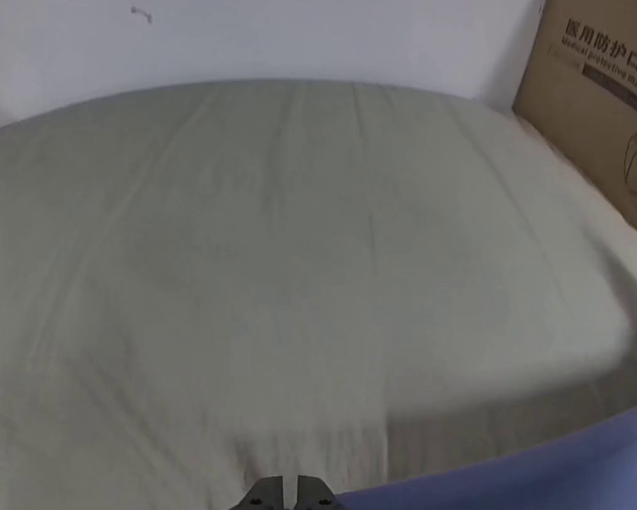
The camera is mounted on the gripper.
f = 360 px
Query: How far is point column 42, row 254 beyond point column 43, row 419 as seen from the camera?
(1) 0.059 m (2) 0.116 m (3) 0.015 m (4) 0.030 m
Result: (2)
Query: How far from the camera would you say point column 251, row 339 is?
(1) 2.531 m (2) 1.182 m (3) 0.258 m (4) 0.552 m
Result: (3)
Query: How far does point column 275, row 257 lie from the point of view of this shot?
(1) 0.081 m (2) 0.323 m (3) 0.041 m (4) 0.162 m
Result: (2)
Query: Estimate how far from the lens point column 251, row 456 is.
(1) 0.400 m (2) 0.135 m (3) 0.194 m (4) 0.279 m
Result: (3)
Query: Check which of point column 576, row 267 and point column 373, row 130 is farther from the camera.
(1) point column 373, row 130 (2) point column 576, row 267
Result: (1)
